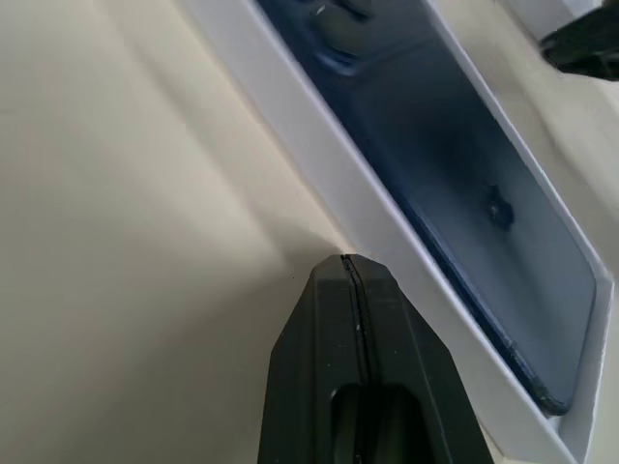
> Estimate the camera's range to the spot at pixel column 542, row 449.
9.7 centimeters
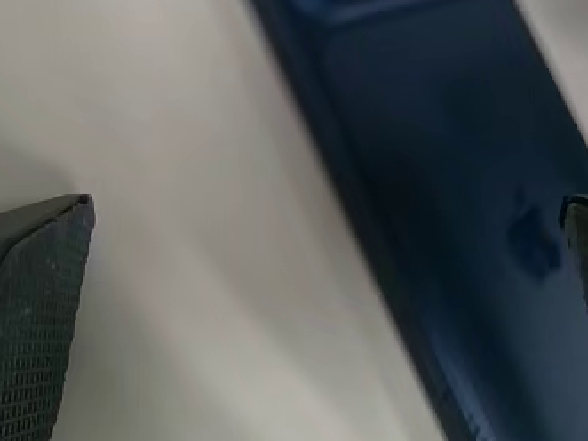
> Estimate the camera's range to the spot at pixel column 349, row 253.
13.9 centimeters
